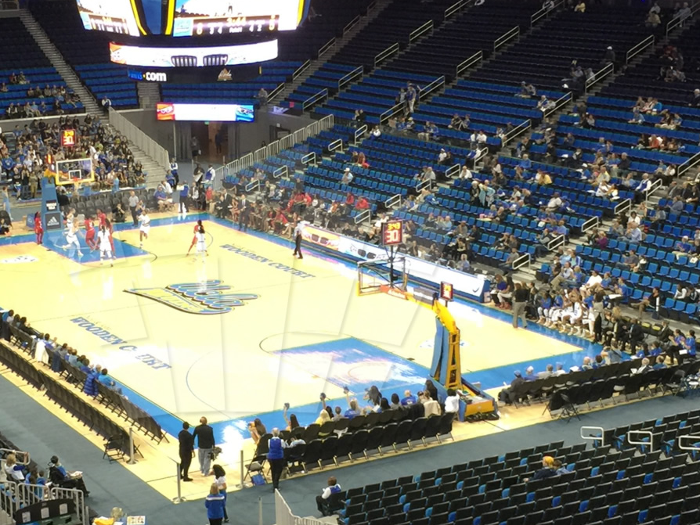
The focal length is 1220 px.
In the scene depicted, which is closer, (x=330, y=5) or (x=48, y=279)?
(x=48, y=279)

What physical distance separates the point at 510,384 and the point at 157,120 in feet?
94.0

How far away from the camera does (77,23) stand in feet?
184

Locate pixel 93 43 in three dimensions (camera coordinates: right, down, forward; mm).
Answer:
(-11639, -9972, 54975)

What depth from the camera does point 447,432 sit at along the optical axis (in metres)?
22.9

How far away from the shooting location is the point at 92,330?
95.6 feet

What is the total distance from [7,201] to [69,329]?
1502 centimetres

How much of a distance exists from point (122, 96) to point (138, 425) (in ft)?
105

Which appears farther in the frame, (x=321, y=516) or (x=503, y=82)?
(x=503, y=82)

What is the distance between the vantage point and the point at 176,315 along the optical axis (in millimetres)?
30540

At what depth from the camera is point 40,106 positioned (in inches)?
1969

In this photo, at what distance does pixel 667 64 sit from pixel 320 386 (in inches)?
841

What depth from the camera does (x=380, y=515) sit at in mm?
17284

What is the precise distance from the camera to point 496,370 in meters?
27.0

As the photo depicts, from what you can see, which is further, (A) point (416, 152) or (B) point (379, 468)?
(A) point (416, 152)

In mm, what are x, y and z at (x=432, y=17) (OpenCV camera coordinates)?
(3501, -10472, 52895)

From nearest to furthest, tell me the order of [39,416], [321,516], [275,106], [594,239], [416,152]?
[321,516] < [39,416] < [594,239] < [416,152] < [275,106]

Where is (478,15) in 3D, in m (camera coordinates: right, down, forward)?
(5.26, -10.22, 51.31)

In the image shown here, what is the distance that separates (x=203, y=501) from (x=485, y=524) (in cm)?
540

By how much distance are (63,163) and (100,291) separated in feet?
43.1

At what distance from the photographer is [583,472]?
1885cm

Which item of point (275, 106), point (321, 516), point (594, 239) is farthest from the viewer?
point (275, 106)

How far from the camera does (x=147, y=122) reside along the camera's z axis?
51.7m
